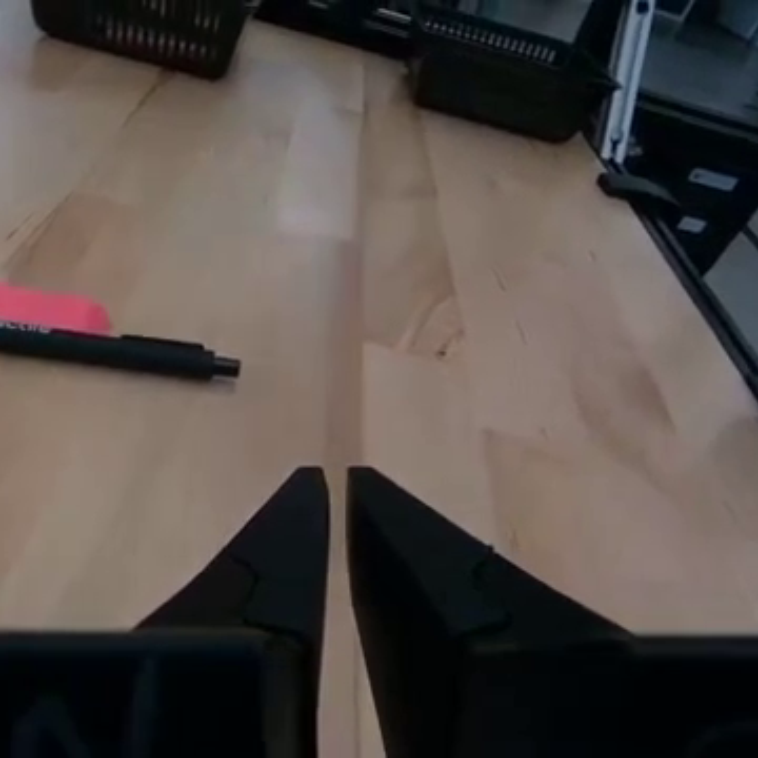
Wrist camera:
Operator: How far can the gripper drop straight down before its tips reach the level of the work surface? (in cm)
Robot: 8.0 cm
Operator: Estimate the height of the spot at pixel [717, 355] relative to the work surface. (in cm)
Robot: 0.0 cm
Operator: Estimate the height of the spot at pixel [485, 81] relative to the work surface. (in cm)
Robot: 3.0 cm
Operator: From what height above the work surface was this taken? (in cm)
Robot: 16.3 cm
